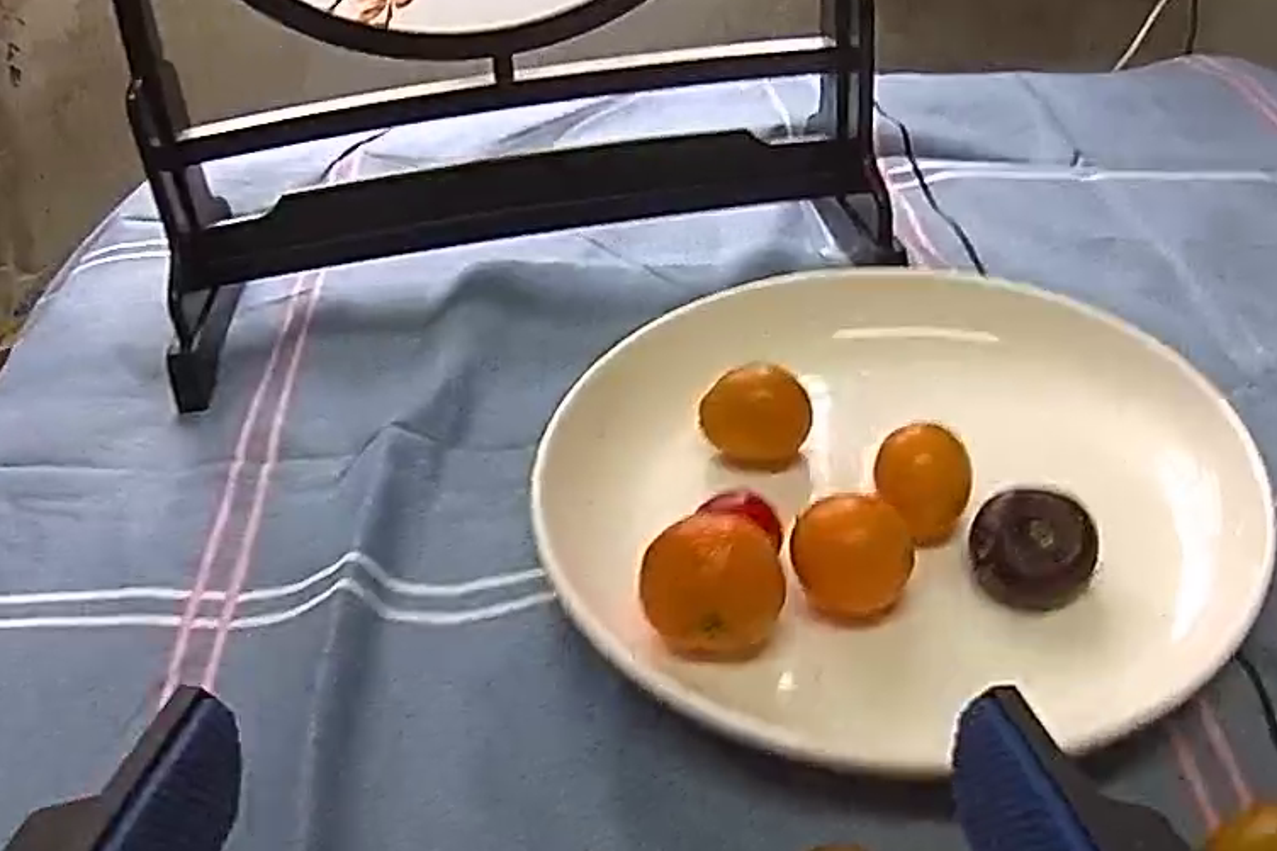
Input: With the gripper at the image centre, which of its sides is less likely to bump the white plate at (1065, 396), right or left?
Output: left
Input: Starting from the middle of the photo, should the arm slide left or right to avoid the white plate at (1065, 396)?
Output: left
